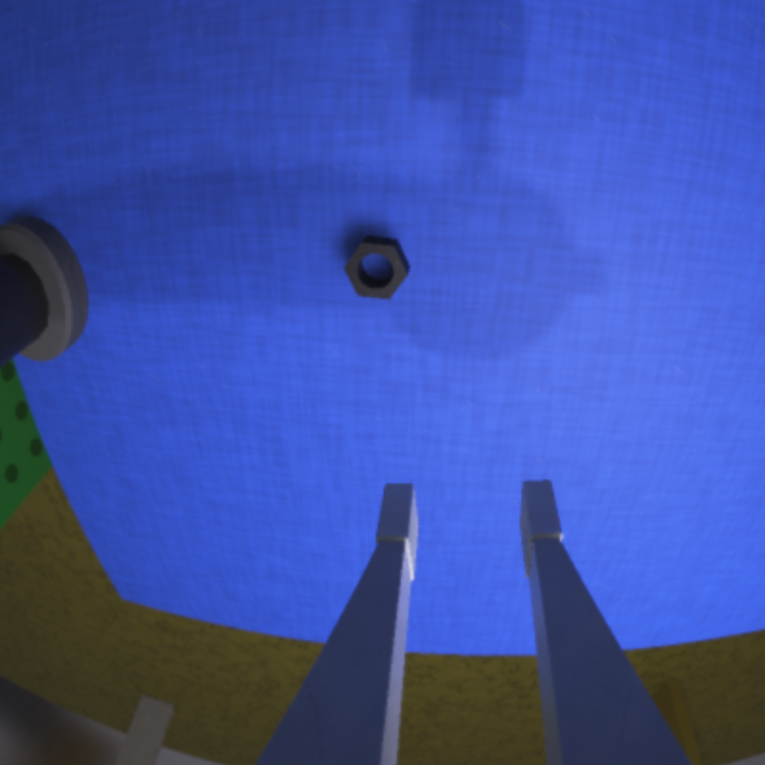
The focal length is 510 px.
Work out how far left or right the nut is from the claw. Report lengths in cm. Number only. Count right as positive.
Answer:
-4.4
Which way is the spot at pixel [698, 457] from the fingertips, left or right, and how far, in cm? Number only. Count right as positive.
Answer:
+15.1
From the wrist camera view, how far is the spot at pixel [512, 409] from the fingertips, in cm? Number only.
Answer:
15.6
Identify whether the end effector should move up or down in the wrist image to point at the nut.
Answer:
up
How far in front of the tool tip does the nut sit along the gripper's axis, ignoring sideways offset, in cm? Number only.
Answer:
13.2
